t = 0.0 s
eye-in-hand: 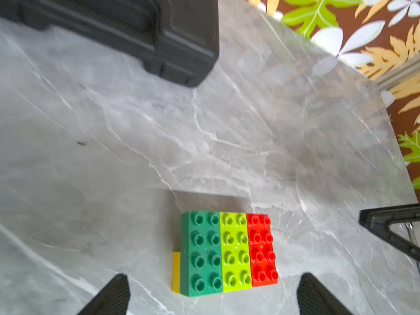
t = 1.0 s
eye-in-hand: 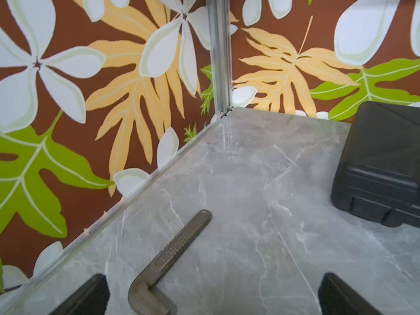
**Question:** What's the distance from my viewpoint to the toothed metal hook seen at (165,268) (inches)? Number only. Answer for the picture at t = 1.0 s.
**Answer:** 8.6

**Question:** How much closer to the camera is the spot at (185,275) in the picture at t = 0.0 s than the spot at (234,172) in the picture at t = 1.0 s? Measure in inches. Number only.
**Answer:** 6.5

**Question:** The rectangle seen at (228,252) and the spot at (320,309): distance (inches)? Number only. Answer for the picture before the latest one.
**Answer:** 5.0

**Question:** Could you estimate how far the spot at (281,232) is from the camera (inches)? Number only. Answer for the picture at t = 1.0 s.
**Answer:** 9.7

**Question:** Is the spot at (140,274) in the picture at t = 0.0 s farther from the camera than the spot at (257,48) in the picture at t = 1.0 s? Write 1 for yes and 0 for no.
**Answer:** 0

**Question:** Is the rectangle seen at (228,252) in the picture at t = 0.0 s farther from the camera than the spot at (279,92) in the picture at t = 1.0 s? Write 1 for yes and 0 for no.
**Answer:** 0

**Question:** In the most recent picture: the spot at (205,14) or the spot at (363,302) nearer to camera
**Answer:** spot at (363,302)

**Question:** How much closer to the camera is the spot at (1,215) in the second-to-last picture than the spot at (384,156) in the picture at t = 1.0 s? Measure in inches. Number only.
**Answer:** 2.9

